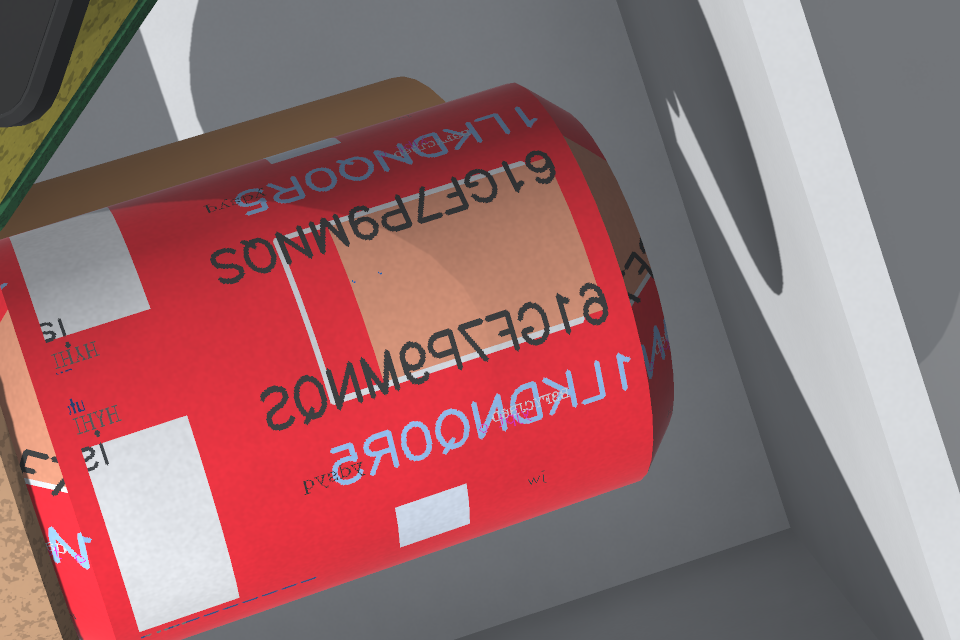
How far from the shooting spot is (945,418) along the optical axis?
0.533 metres

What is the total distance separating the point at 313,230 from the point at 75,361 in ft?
0.125

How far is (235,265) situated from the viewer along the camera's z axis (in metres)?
0.325

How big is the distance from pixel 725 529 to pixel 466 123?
21.3 cm

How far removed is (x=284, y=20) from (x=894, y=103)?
5.45 inches

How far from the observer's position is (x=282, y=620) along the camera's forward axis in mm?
534

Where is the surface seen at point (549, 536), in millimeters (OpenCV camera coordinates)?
(16, 49, 532)

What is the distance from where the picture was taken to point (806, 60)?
30.8 cm

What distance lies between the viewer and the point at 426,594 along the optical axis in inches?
21.00

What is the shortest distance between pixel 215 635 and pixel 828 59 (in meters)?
0.191

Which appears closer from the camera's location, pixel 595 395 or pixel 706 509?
pixel 595 395

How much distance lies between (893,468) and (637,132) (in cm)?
22.1

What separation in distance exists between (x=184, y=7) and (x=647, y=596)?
16.6 centimetres

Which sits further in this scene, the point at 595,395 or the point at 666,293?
the point at 666,293

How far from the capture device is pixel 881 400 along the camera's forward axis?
0.312 metres

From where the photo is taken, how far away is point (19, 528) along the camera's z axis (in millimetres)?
317

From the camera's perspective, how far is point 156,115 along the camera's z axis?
1.721ft

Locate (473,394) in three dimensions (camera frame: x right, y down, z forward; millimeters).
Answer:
(-1, 10, 327)

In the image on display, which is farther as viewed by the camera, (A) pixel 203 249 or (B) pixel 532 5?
(B) pixel 532 5

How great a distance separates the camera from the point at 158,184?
42.3 centimetres

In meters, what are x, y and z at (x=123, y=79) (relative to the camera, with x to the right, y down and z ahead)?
(-0.080, -0.054, 0.524)
